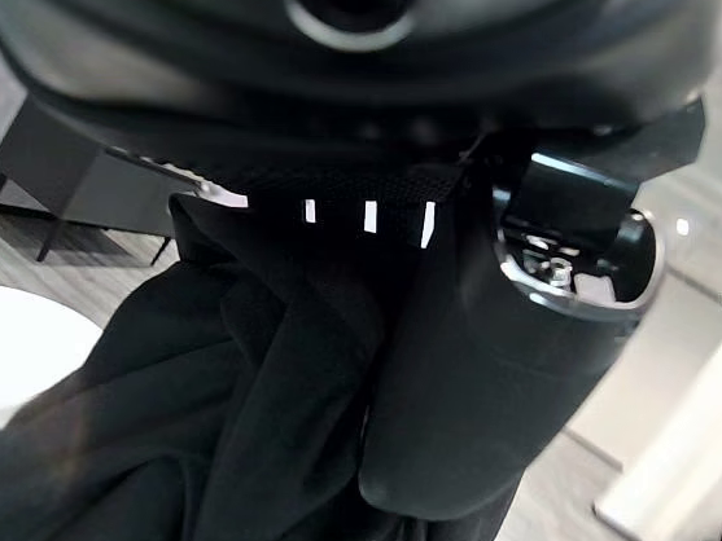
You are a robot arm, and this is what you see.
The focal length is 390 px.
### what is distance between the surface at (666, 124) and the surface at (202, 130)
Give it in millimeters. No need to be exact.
76

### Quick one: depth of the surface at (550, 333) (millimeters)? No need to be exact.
63

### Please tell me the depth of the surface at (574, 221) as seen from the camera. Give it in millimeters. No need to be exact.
66

